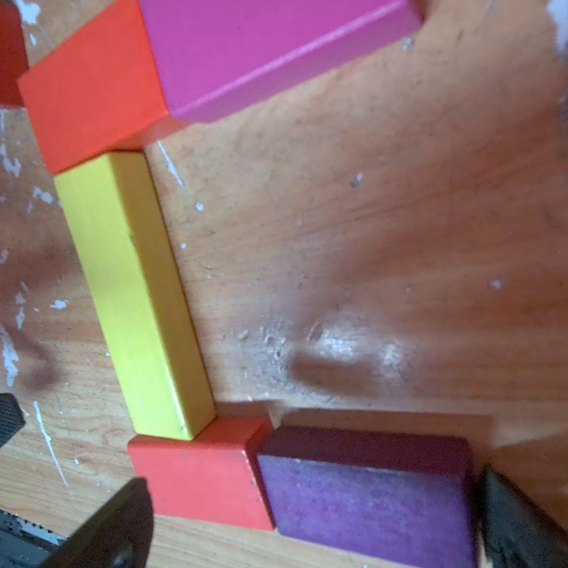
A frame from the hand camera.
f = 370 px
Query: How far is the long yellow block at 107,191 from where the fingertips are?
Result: About 0.102 metres
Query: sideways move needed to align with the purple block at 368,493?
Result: 0.013 metres right
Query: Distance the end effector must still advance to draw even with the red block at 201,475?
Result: About 0.021 metres
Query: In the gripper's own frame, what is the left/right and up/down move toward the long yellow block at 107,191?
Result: 0.064 metres left, then 0.063 metres up
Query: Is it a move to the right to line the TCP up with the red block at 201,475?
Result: No
